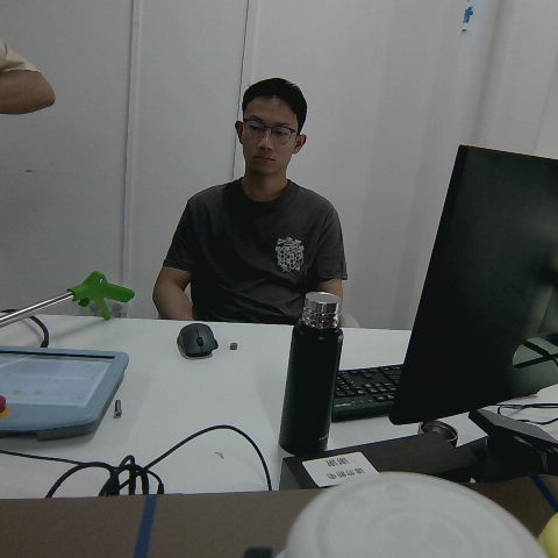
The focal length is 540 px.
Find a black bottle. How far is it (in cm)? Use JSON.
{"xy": [317, 334], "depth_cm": 70.9}
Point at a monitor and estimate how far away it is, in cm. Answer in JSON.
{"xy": [539, 237], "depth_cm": 62.1}
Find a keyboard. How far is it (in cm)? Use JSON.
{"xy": [364, 390], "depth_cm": 92.7}
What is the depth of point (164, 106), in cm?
214.0
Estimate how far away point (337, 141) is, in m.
2.35
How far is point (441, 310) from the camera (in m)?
0.57
